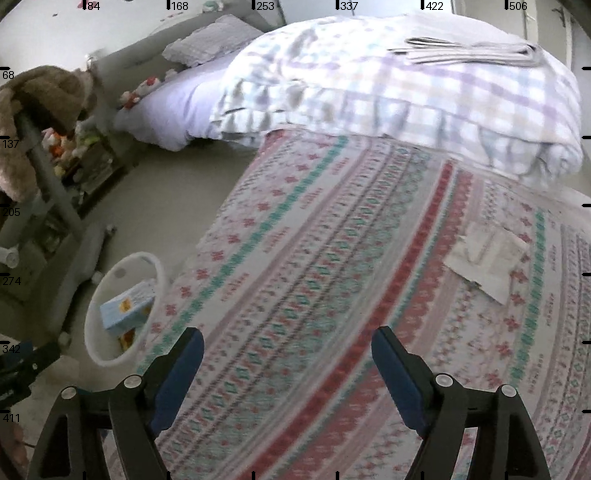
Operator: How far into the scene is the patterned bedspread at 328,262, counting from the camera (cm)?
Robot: approximately 24.9 cm
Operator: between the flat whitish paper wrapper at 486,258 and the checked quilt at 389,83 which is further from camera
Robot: the checked quilt
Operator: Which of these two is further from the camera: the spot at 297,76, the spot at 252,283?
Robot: the spot at 297,76
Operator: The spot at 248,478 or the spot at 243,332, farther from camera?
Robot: the spot at 243,332
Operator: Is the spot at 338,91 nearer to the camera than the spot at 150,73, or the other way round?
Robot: the spot at 338,91
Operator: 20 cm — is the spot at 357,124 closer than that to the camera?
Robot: nope
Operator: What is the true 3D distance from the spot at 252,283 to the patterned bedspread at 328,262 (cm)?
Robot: approximately 8.0 cm
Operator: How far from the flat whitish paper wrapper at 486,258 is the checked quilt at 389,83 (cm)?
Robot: approximately 24.6 cm
